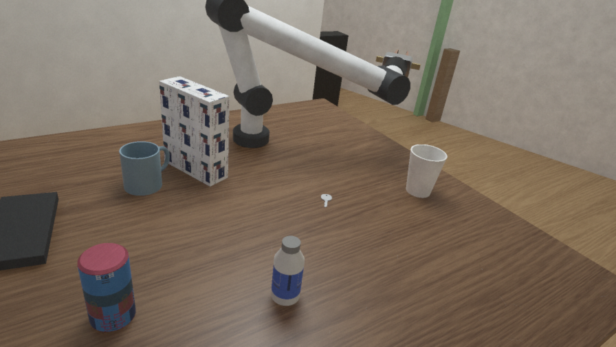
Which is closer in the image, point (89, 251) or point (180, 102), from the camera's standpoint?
point (89, 251)

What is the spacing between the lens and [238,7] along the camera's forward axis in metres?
0.989

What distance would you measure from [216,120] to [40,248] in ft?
1.350

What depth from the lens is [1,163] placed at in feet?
3.258

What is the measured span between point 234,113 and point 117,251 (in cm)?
84.5

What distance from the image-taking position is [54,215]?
84.4 centimetres

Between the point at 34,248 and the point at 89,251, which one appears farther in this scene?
the point at 34,248

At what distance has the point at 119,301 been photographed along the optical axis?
61.3 centimetres

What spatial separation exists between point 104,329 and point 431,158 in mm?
807

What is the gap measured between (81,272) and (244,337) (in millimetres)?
252

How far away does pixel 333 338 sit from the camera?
0.671 m

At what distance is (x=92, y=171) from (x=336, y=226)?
0.589 meters

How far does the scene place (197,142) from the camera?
972 millimetres

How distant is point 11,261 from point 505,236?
976mm

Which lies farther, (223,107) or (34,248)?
(223,107)

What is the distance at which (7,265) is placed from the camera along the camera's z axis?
0.714m

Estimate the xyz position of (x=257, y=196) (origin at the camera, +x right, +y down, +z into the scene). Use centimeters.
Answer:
(-11.8, 5.4, 99.1)

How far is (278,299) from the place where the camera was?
2.342 ft

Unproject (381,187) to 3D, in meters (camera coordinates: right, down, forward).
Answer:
(0.187, 0.036, 1.089)

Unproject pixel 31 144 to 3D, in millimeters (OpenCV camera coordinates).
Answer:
(-701, -72, 1081)

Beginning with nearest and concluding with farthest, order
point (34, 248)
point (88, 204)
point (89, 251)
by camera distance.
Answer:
point (89, 251) → point (34, 248) → point (88, 204)

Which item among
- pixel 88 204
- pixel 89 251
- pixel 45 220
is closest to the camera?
pixel 89 251

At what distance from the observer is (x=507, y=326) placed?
73.1cm
